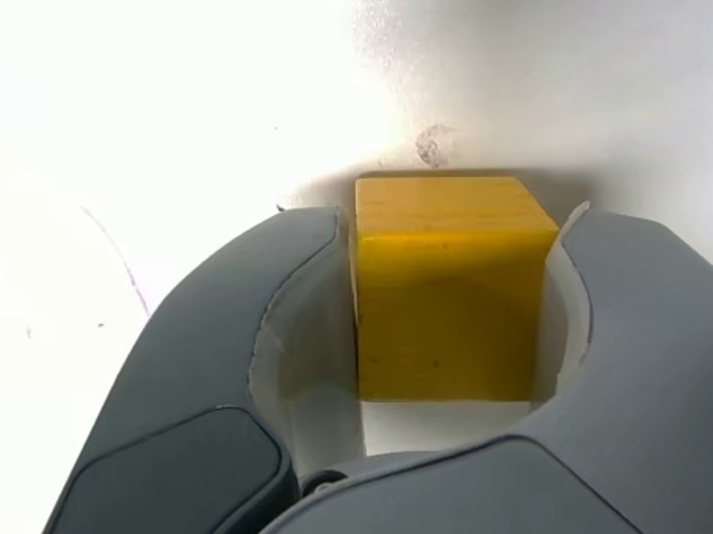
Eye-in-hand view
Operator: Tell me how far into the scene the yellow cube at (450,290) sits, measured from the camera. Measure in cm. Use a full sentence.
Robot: The yellow cube at (450,290) appears at a camera distance of 11.2 cm.
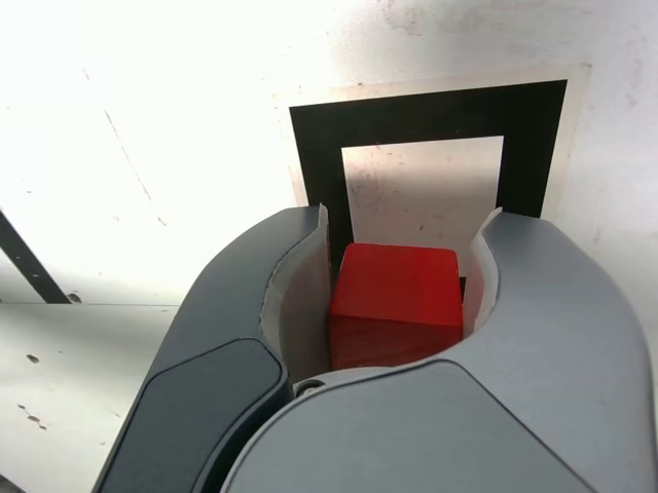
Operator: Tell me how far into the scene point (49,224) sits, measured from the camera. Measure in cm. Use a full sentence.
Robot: Point (49,224) appears at a camera distance of 21.3 cm.
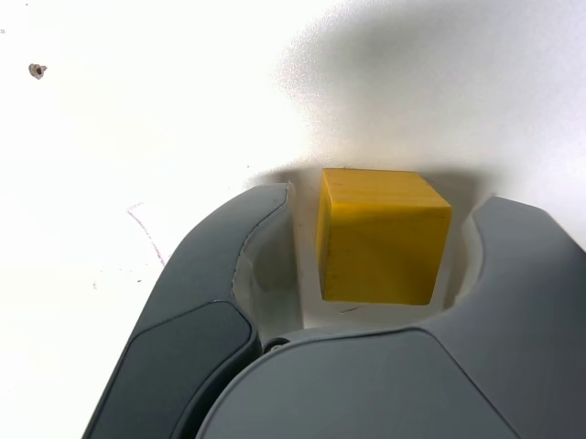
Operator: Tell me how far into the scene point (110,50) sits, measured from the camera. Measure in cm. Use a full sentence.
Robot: Point (110,50) appears at a camera distance of 13.0 cm.
